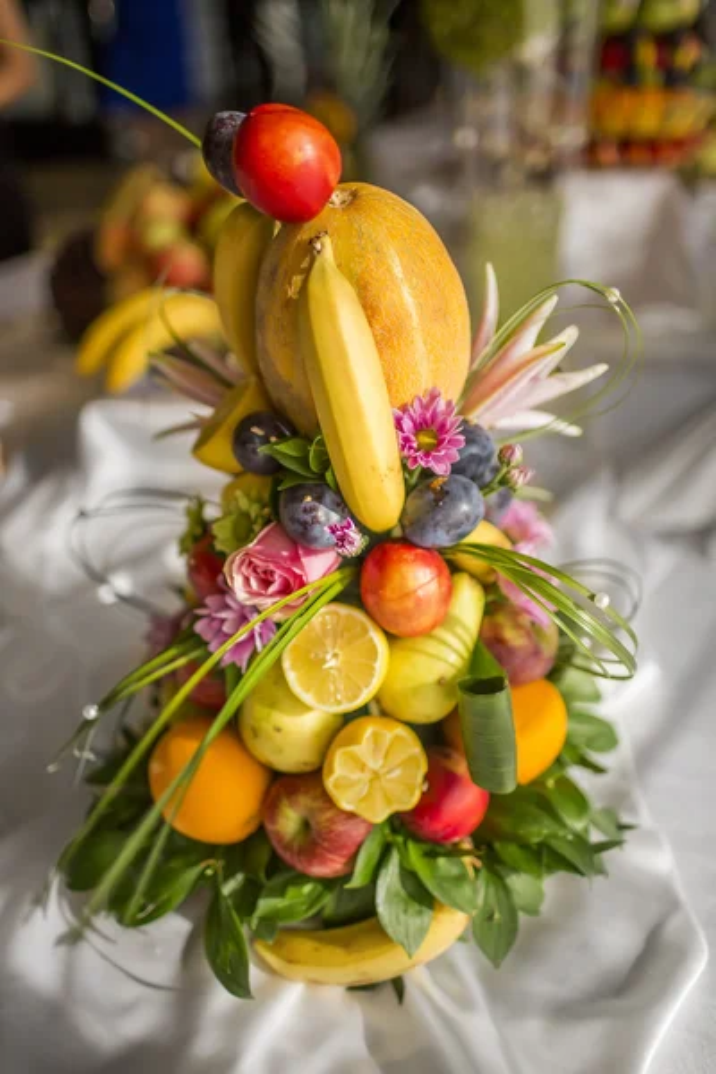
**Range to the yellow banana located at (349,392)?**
Roughly 78.9 centimeters.

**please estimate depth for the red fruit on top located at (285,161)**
Roughly 79.7 centimeters.

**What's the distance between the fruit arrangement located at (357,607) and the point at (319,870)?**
Roughly 17.6 centimeters.

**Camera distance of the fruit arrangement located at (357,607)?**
Roughly 90.2 centimeters.

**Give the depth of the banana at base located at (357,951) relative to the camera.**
Roughly 92.9 centimeters.

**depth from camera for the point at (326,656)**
Roughly 88.1 centimeters.

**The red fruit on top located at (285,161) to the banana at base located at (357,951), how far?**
Roughly 51.2 centimeters.

